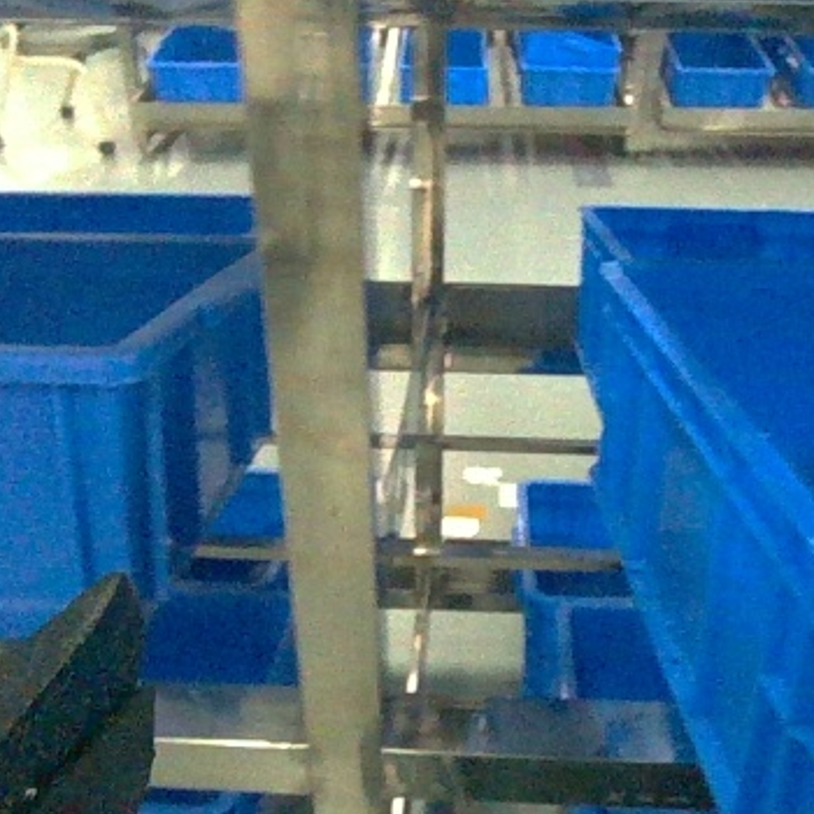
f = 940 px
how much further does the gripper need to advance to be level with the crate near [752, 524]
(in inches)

8.4 inches

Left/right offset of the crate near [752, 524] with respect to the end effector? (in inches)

4.2 inches to the right

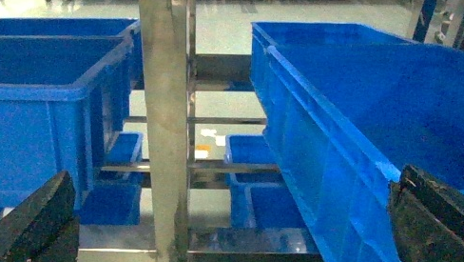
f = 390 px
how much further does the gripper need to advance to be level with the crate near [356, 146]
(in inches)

7.7 inches

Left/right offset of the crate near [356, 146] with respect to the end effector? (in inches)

5.1 inches to the right

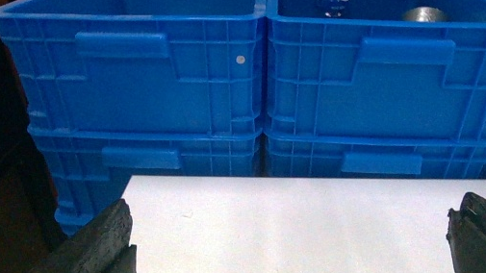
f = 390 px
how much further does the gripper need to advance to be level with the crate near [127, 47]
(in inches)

13.3 inches

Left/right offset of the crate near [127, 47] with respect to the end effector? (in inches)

6.0 inches to the left

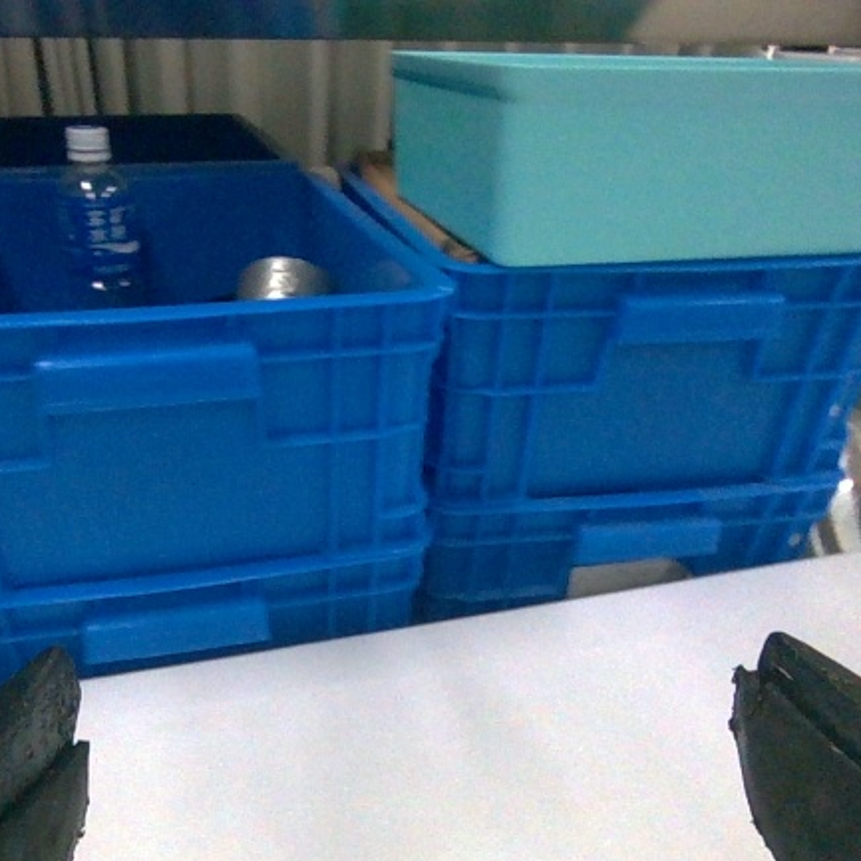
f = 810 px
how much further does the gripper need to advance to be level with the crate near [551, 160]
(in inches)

14.6 inches

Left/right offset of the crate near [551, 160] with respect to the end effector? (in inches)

4.0 inches to the right

